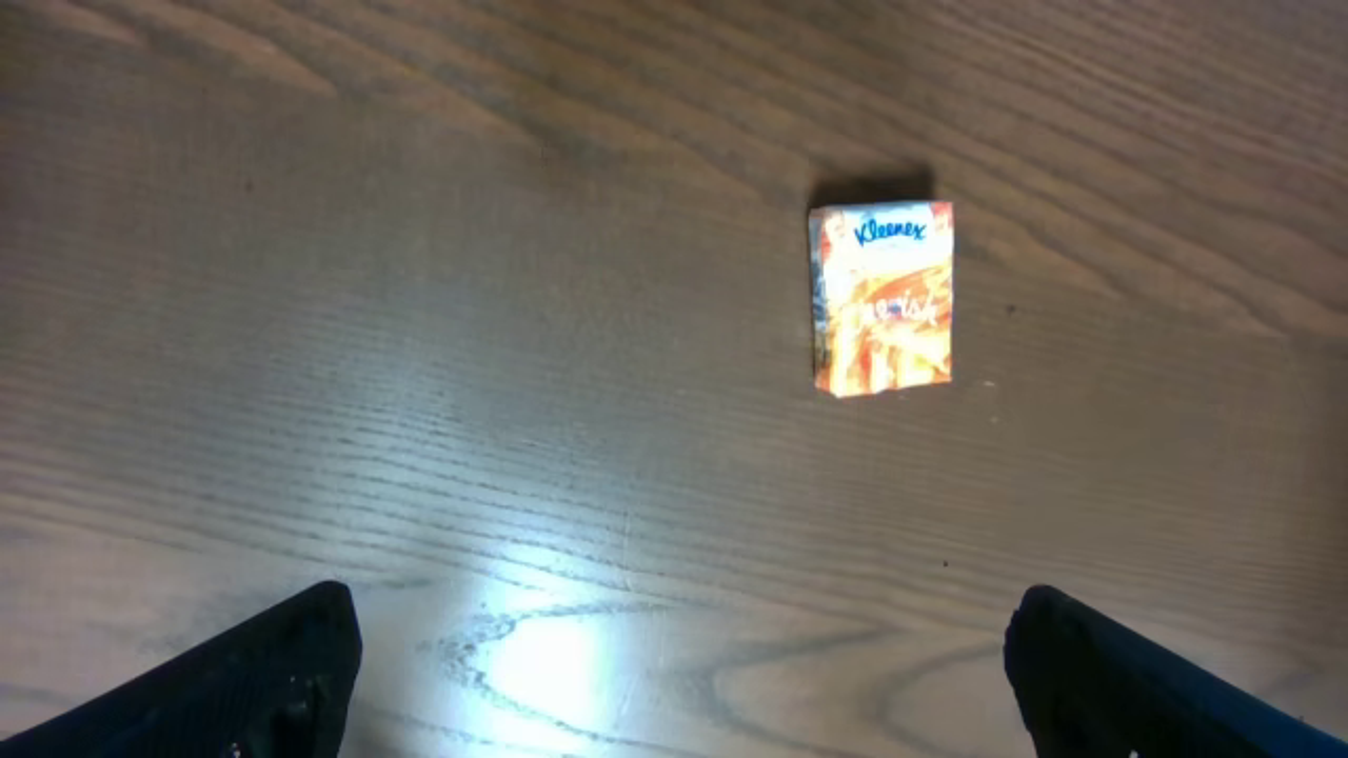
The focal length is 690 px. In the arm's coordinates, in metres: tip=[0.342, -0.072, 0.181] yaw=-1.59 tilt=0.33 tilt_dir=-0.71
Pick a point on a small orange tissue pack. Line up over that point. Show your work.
Small orange tissue pack: pixel (881, 245)
Where the gripper would land: (574, 371)
Error right in the picture ≈ 0.115 m
Error up in the picture ≈ 0.051 m
Picture right, in the arm's axes = (cos(yaw), sin(yaw)) = (cos(-1.59), sin(-1.59)) = (-0.019, -1.000)
Picture up, in the arm's axes = (-sin(yaw), cos(yaw)) = (1.000, -0.019)
Move = error right × picture right + error up × picture up = 0.115 × (-0.019, -1.000) + 0.051 × (1.000, -0.019) = (0.049, -0.116) m
Goal = tip + move = (0.342, -0.072) + (0.049, -0.116) = (0.391, -0.188) m
Length of the move = √(0.049² + (-0.116)²) = 0.126 m
Lined up before the move (within 0.02 m)? 0.126 ≥ 0.02, so no
